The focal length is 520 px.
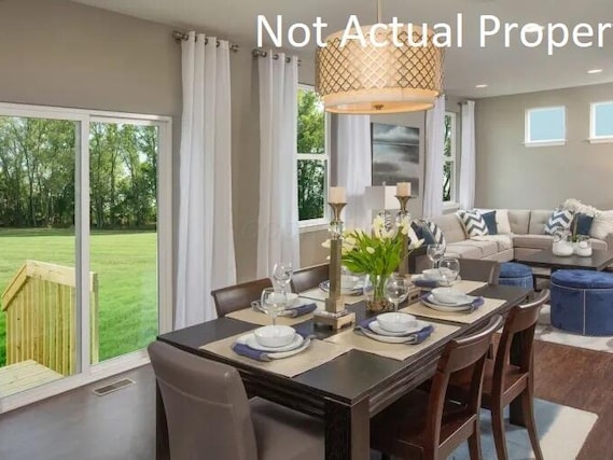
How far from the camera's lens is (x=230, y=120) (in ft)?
14.6

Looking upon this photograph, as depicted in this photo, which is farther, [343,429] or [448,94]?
[448,94]

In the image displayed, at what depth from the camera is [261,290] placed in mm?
2849

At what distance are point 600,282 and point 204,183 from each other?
347 cm

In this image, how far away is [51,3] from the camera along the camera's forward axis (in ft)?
11.2

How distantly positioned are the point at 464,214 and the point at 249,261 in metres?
3.83

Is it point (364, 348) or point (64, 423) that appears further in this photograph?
point (64, 423)

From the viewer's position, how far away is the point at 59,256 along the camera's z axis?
371 centimetres

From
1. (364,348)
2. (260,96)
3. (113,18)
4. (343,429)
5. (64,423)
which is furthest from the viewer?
(260,96)

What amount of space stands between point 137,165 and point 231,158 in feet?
2.68

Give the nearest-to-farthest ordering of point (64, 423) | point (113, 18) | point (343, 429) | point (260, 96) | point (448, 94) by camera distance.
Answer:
point (343, 429), point (64, 423), point (113, 18), point (260, 96), point (448, 94)

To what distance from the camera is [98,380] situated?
12.4ft

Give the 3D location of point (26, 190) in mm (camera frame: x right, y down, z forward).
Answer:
(-1865, -265, 3508)

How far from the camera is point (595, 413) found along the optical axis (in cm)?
312

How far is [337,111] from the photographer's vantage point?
271cm

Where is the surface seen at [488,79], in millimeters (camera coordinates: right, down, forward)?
(2352, -1948, 6761)

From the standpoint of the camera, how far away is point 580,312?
4.57 meters

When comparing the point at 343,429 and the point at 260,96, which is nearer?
the point at 343,429

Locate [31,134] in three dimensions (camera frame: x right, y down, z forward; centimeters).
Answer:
(-181, -63, 347)

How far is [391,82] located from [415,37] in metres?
0.21

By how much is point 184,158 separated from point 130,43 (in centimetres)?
92

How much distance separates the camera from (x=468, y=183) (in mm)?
8645

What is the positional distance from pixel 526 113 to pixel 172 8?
6.47 m
